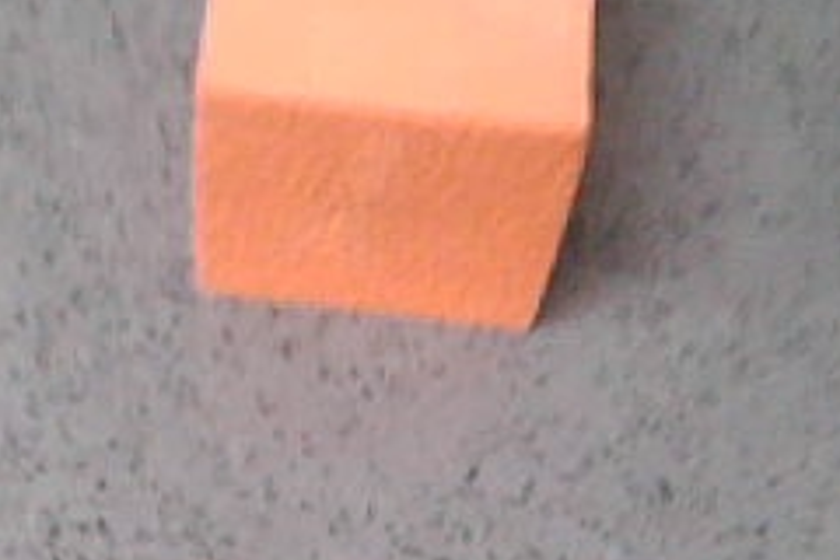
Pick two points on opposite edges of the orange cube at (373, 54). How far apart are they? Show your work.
Physical size ≈ 5.7 cm
Opposite edges: (203, 39), (590, 75)
Size in the image = sqrt((590 - 203)^2 + (75 - 39)^2) = 389 px
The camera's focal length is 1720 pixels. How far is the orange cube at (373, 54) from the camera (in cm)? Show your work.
Depth = focal length * physical size / size in the image = 1720 * 5.7 / 389 = 25.2 cm
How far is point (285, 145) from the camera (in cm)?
26.2
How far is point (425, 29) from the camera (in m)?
0.256
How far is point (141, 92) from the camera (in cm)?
32.5
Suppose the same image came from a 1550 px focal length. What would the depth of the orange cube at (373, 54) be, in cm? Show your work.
Depth = focal length * physical size / size in the image = 1550 * 5.7 / 389 = 22.7 cm
